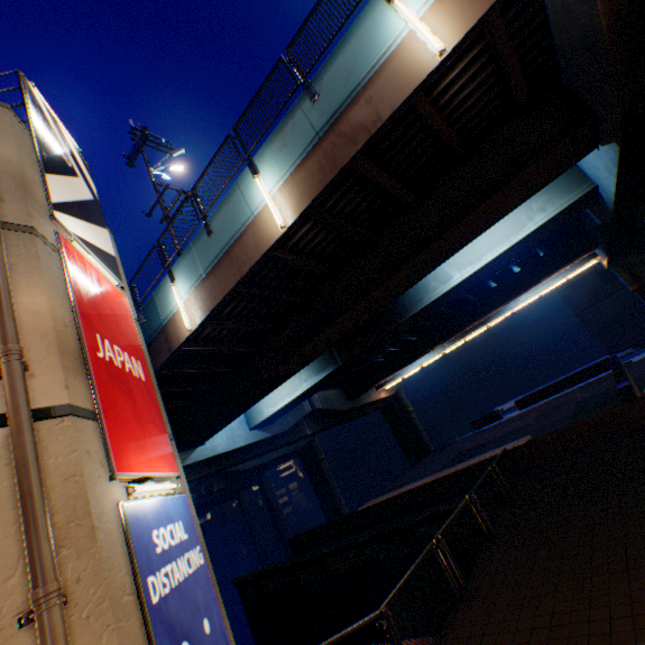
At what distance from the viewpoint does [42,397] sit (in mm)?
4537

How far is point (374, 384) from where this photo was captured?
103 feet

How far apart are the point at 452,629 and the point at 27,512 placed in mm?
7193

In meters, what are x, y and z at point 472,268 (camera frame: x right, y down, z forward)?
(6.36, -2.29, 14.92)

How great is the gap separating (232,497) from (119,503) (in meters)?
84.2

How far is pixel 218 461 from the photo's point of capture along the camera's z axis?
22497mm

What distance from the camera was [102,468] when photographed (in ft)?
15.8

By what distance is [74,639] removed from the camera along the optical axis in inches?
142

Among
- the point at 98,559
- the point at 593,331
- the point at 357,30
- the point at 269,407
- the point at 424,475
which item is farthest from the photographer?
the point at 593,331

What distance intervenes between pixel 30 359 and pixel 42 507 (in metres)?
1.92

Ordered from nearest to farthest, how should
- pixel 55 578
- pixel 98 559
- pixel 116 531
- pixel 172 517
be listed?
pixel 55 578
pixel 98 559
pixel 116 531
pixel 172 517

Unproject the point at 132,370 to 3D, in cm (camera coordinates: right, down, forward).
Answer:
(-368, 93, 712)

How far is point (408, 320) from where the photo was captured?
17.2 metres

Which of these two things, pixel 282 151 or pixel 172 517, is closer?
pixel 172 517

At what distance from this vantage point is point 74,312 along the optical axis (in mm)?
5814

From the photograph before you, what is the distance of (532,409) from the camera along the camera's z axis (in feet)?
95.2

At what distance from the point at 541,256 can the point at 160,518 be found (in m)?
25.1

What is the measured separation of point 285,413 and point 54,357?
20323 mm

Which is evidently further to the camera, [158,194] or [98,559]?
[158,194]

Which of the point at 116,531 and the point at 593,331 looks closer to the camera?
the point at 116,531

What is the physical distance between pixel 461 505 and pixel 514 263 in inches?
721

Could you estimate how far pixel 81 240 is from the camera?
7.28 metres

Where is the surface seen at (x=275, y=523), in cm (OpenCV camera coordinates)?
(-780, 3356, 6106)
